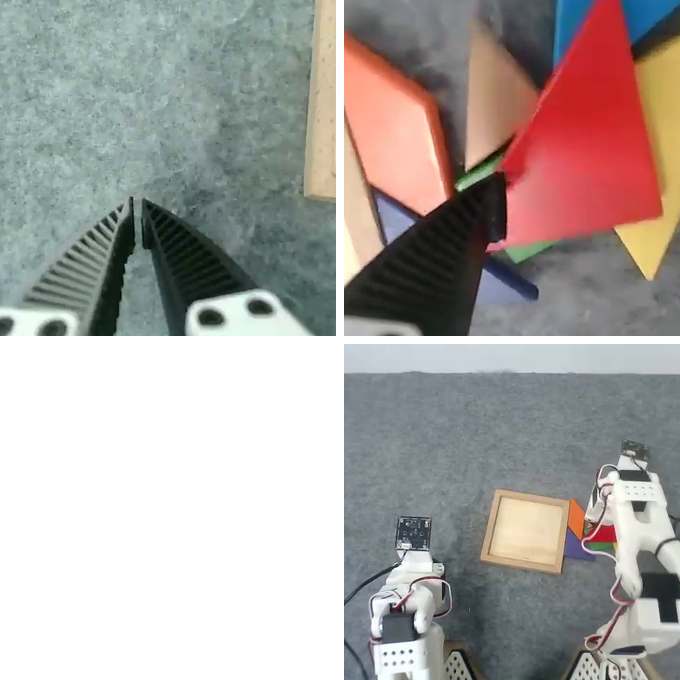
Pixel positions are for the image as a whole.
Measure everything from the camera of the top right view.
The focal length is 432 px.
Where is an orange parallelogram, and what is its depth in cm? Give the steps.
Position in the image: (388, 120)
Endpoints: (350, 129), (435, 100)
Span in pixels = sqrt((435 - 350)**2 + (129 - 100)**2) = 90 px
Real span ~ 2.9 cm
Depth = focal length * real span / span in pixels = 432 * 2.9 / 90 = 13.9 cm
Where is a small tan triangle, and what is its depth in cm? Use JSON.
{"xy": [493, 88], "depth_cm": 13.0}
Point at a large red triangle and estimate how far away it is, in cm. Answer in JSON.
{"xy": [585, 138], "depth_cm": 12.4}
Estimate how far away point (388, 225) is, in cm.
15.0
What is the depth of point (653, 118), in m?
0.125
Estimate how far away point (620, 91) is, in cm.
11.8
